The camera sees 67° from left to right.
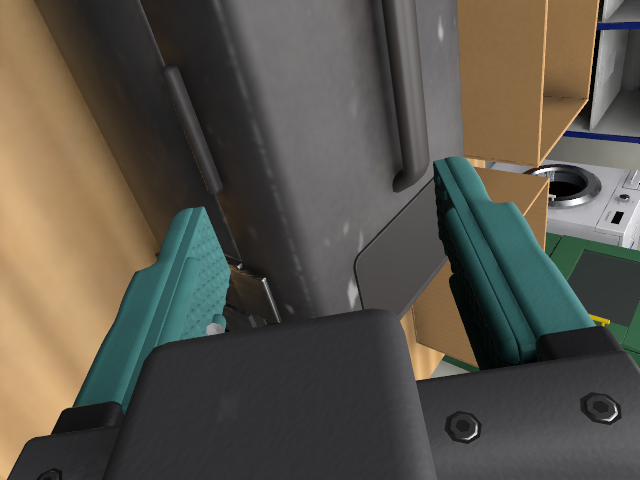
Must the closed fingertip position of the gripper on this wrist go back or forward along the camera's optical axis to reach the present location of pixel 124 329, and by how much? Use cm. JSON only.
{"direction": "back", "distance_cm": 4.7}

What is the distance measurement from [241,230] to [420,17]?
0.169 metres

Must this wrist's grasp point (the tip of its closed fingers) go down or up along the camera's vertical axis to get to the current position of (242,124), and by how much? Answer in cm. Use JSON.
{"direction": "up", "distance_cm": 4.7}

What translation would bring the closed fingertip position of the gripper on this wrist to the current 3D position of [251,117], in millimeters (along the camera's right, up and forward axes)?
(-33, 49, 63)

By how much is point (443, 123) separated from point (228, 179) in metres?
0.174

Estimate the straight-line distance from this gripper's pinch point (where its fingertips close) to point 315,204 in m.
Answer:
0.102

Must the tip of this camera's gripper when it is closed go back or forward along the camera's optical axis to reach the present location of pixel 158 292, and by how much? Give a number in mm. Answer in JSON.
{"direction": "back", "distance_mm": 38}

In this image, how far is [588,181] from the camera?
2661 millimetres

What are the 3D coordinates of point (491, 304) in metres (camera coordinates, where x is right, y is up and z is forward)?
(0.034, -0.013, 0.096)

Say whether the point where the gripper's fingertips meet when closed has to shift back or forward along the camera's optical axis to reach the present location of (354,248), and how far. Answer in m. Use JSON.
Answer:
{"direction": "forward", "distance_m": 0.141}

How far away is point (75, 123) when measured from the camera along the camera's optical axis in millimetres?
328

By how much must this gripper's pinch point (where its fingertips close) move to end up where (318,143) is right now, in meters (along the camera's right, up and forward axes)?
(-0.002, 0.043, 0.092)

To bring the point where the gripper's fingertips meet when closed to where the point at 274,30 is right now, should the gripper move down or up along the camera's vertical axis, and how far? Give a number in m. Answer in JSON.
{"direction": "up", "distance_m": 0.084}

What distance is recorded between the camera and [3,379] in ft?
1.084

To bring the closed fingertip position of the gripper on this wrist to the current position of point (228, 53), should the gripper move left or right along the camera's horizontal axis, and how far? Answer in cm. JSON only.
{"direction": "left", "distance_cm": 4.0}

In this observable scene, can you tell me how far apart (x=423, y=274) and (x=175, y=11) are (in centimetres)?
25.6

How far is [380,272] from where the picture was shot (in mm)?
326

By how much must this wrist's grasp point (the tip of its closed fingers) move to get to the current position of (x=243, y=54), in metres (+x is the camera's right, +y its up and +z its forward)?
(-0.034, 0.071, 0.046)

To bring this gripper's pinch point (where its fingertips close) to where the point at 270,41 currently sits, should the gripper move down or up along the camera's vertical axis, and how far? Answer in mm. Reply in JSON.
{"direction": "up", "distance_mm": 79}

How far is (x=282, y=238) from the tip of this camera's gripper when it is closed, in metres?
0.106
